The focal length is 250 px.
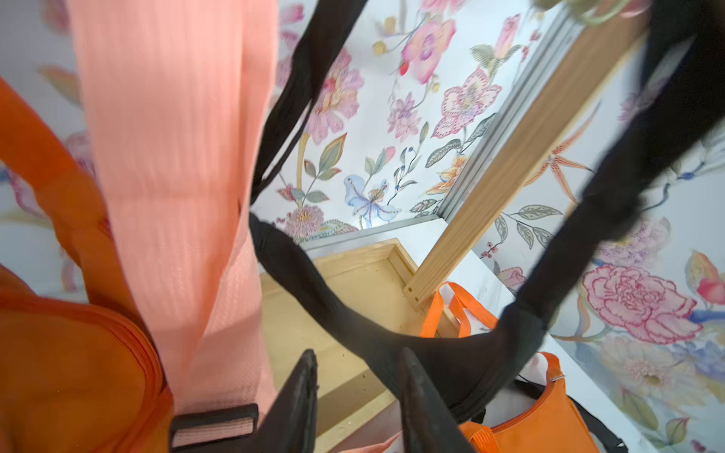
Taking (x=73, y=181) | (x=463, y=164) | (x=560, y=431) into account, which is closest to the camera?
(x=73, y=181)

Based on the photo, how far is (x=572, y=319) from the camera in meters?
0.59

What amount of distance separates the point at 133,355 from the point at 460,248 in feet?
1.31

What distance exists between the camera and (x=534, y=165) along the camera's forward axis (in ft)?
0.99

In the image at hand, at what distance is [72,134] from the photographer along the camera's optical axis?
0.893ft

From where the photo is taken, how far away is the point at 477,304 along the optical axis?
540 millimetres

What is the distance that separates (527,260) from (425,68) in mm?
508

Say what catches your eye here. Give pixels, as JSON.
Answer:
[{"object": "bag", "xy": [392, 333]}]

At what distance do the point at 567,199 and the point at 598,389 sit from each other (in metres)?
0.37

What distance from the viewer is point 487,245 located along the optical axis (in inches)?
28.75

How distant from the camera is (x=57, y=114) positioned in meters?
0.26

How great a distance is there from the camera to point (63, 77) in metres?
0.24

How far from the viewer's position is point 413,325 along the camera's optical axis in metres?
0.48

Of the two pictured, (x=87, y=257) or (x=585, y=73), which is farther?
(x=585, y=73)

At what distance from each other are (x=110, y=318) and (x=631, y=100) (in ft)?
2.63

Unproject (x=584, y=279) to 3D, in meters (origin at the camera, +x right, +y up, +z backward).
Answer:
(0.495, -0.120, -0.558)

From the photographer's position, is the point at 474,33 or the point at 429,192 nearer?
the point at 474,33

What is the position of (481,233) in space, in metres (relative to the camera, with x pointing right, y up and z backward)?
(0.178, -0.016, -0.370)
